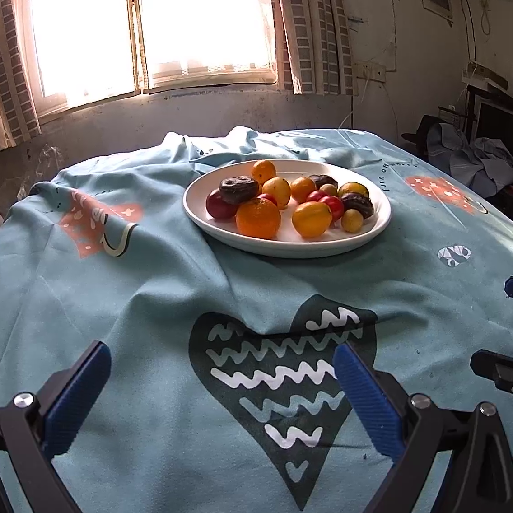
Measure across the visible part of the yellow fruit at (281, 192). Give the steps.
Physical span: about 3.5 cm
Endpoints: (268, 180), (289, 200)
Span in the image = sqrt((289 - 268)^2 + (200 - 180)^2) = 29 px
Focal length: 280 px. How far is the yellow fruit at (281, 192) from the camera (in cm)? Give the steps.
Distance = focal length * physical span / span in the image = 280 * 3.5 / 29 = 33.8 cm
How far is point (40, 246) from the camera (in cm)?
29.2
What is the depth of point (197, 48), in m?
0.843
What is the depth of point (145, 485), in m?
0.114
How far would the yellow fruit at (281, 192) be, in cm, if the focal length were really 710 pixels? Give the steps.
Distance = focal length * physical span / span in the image = 710 * 3.5 / 29 = 85.7 cm
